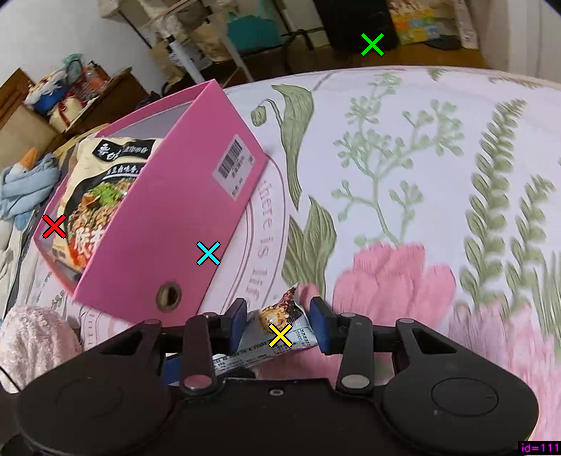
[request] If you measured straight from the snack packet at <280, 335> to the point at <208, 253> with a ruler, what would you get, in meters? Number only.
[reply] 0.117
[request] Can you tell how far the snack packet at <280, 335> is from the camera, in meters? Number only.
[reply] 0.133
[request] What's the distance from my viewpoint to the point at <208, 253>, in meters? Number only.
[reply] 0.226
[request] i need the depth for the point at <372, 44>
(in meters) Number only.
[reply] 1.124
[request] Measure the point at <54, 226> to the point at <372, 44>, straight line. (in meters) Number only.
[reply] 1.531
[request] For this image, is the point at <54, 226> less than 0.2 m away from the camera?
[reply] No.
